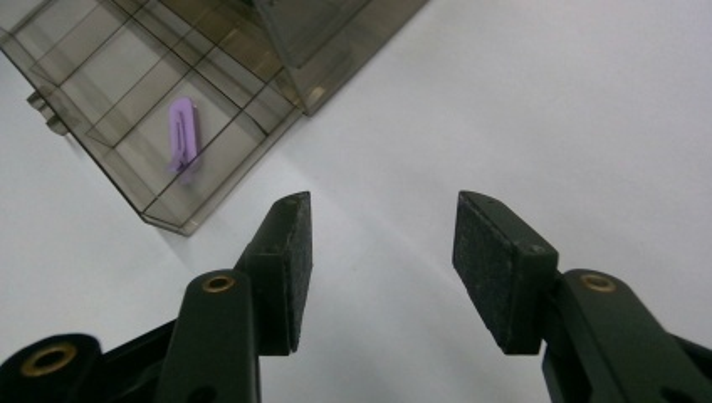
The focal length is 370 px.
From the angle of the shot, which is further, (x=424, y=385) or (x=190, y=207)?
(x=190, y=207)

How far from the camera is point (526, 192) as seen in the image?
6.32 inches

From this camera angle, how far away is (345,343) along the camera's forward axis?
6.02 inches

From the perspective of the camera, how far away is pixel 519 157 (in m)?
0.166

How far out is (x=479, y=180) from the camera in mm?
166

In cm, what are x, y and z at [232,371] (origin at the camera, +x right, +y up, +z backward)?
(-1.7, -2.3, -5.0)

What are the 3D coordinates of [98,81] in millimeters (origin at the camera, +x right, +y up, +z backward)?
(-161, 75, -226)

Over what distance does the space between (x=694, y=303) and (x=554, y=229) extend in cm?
5.4

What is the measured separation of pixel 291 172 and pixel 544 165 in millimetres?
119

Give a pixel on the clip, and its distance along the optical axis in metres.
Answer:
(182, 136), 0.194 metres

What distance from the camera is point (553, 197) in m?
0.158

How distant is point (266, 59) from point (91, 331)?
0.544 ft

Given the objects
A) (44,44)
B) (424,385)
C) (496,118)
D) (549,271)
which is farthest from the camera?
(44,44)

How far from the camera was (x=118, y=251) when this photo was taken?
7.31 inches

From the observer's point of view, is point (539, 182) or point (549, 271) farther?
point (539, 182)

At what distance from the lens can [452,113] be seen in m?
0.179

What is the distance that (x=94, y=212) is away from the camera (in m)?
0.196

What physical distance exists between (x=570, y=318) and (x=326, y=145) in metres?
0.141
